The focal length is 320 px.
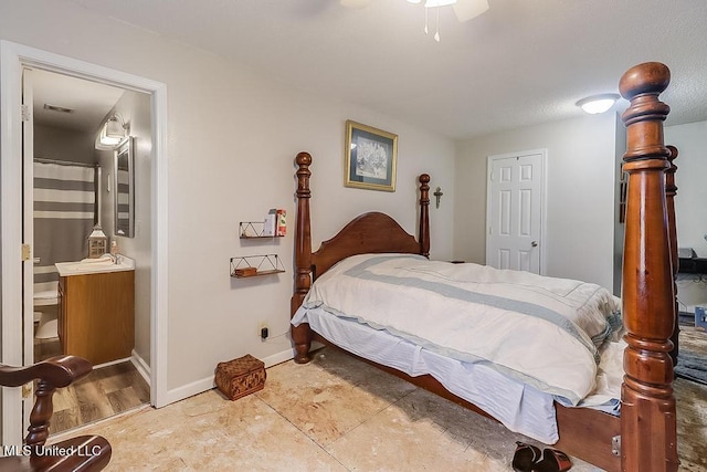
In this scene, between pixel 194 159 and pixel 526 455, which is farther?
pixel 194 159

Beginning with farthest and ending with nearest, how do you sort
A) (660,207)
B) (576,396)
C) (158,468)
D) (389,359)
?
(389,359) > (158,468) > (576,396) > (660,207)

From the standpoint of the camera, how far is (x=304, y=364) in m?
2.66

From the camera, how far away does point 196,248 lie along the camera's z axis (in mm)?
2188

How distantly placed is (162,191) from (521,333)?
2189 millimetres

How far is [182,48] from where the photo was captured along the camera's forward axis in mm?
2098

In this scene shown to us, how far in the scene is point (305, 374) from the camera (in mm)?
2482

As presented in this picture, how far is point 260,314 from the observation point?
255 centimetres

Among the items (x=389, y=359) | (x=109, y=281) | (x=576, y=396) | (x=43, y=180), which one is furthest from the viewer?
(x=43, y=180)

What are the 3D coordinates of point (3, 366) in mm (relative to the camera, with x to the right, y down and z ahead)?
(-1146, 427, 1038)

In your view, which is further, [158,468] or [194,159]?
[194,159]

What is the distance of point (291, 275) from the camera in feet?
8.98

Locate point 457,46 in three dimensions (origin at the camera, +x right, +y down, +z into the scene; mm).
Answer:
(688, -1246, 2088)

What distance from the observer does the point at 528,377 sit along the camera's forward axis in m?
1.34

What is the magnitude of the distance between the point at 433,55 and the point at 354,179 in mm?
1314

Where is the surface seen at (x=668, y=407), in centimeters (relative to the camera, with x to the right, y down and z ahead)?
(95, 52, 96)

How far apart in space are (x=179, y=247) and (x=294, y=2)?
1.62 metres

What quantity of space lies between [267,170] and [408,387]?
197 centimetres

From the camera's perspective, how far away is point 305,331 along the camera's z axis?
8.77 feet

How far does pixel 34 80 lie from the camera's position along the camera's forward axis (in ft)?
8.55

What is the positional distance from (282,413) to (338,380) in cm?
54

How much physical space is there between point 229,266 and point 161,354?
27.3 inches
